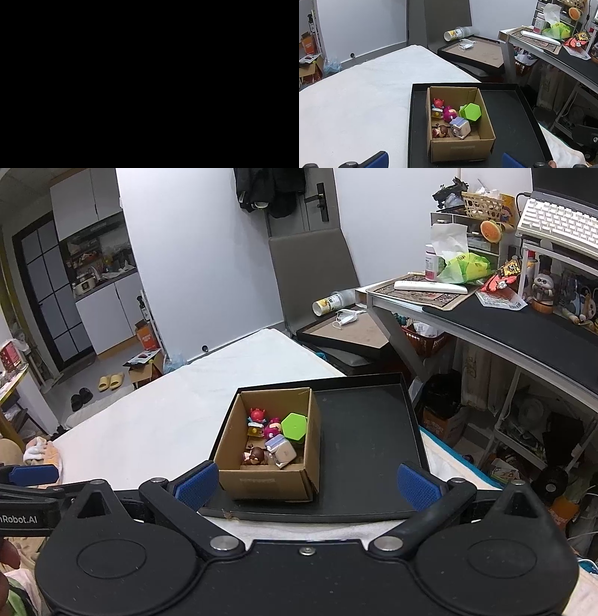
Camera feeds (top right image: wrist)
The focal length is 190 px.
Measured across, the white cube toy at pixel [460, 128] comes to 5.3 cm.
